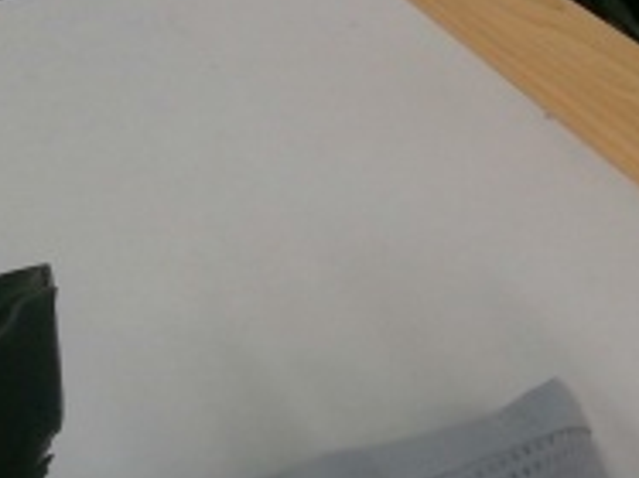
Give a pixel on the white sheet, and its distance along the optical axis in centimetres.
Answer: 169,145, 28.6 cm
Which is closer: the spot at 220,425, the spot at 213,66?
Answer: the spot at 220,425
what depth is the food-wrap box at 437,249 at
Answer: I don't see the food-wrap box anywhere in the frame.
